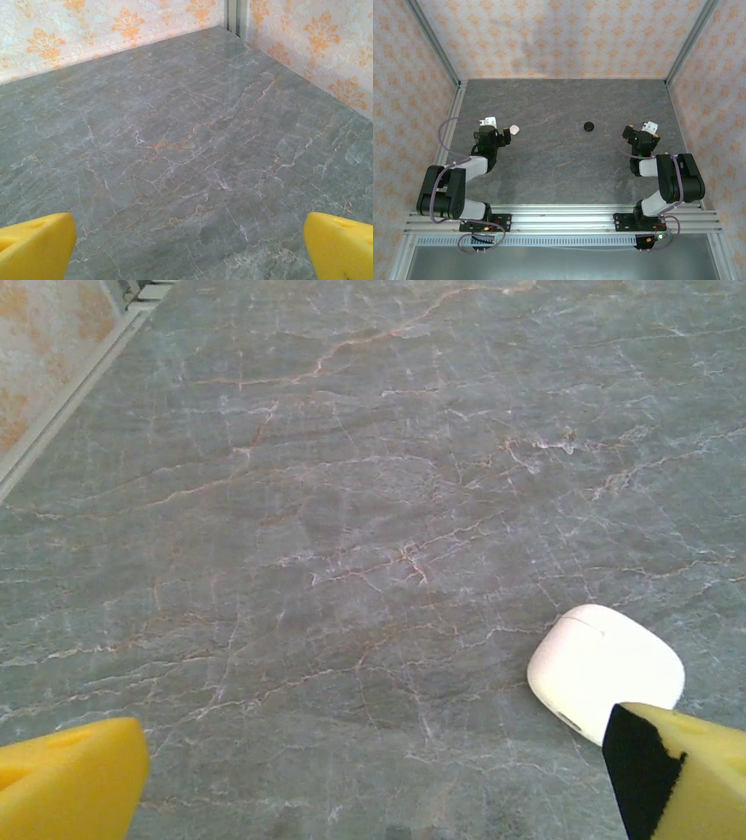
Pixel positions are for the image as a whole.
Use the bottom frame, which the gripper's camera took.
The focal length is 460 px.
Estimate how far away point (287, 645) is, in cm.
19.0
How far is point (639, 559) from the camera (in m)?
0.202
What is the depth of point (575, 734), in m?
0.163
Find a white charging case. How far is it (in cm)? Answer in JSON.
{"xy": [604, 665], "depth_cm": 15.5}
